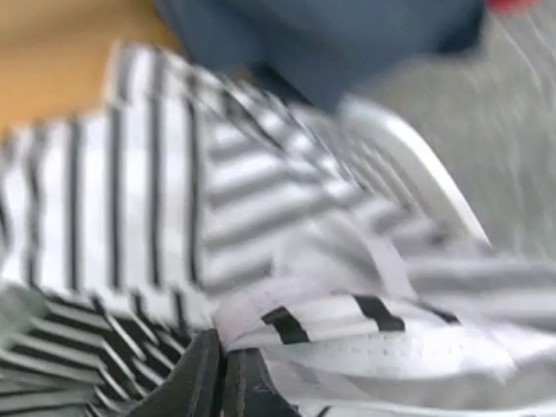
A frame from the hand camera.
Prompt: Tell me how far into the scene the point at (456, 155) sits, measured from the camera.
Response: 52.5 cm

Prompt: Report the point-to-point distance between the point at (477, 13) and the point at (157, 227).
Response: 17.9 cm

Prompt: Can you tell how far the point at (319, 177) is from the camera?
Response: 32.8 cm

Prompt: Is the point at (540, 45) nearer the camera than the point at (477, 13), or is it the reverse?
Response: the point at (477, 13)

Prompt: I'd like the distance from the camera to the point at (82, 269).
Response: 28.0 cm

Prompt: how far is the point at (319, 177) from the point at (82, 269) in real life
Response: 12.6 cm

Prompt: Less than 10 cm from the camera: is that where the point at (237, 245) is? Write 1 for yes and 0 for no.
Response: 0

